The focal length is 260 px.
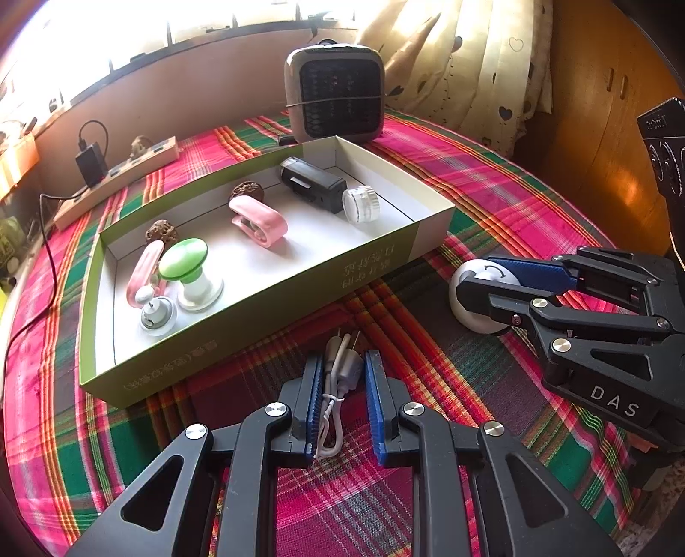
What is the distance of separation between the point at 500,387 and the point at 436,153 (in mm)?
291

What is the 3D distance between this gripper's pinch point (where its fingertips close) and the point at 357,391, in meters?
0.019

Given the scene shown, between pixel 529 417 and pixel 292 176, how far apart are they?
0.236 m

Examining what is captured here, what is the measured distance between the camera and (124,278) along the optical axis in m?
0.160

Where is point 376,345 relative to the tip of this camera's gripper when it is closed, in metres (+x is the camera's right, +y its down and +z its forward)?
(0.018, -0.007, 0.004)

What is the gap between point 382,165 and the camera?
7.60 inches

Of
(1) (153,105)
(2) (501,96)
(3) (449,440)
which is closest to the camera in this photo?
(3) (449,440)

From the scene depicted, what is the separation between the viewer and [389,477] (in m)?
0.094

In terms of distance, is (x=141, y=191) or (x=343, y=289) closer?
(x=343, y=289)

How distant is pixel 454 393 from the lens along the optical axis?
0.385 feet

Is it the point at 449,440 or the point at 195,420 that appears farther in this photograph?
the point at 195,420

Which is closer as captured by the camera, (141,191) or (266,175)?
(266,175)

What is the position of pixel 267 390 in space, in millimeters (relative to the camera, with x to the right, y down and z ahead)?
(-36, 48, 119)

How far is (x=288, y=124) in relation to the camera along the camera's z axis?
370 millimetres

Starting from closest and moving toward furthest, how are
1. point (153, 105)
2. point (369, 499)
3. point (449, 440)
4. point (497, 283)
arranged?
1. point (449, 440)
2. point (369, 499)
3. point (497, 283)
4. point (153, 105)

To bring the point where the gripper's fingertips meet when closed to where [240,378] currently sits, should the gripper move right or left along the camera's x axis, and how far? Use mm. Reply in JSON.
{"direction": "left", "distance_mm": 51}

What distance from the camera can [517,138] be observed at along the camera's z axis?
670 mm

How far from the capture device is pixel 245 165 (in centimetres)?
19.6

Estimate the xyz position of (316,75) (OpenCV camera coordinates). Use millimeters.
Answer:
(-28, -233, 214)

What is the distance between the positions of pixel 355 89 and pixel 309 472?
34.0 centimetres

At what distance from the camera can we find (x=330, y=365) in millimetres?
114

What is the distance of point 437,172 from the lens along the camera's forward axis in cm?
25.7

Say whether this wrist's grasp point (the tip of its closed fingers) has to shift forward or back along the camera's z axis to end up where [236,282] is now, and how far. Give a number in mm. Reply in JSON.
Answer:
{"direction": "forward", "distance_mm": 26}

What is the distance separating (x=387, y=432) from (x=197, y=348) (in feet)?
0.295

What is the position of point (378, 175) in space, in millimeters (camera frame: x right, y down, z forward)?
(30, -97, 205)

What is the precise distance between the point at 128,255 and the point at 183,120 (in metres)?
0.415

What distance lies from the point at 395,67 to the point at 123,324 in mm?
614
